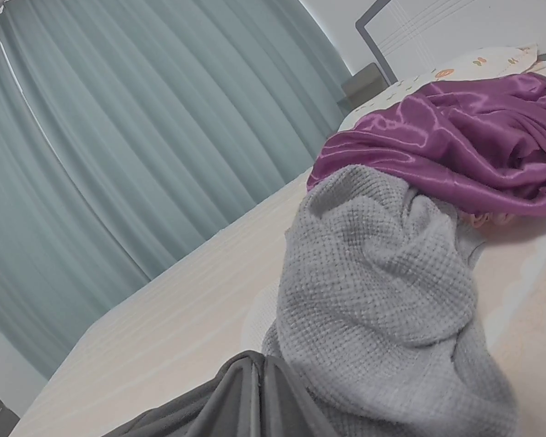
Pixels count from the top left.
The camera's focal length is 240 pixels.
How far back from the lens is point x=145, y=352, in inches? around 14.1 in
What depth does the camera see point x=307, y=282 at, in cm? around 10.5 cm
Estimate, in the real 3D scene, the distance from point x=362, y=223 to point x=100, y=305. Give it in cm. around 178.0 cm
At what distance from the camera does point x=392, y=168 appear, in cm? around 15.4 cm
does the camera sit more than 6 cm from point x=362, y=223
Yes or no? yes
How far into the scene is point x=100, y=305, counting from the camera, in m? around 1.291 m
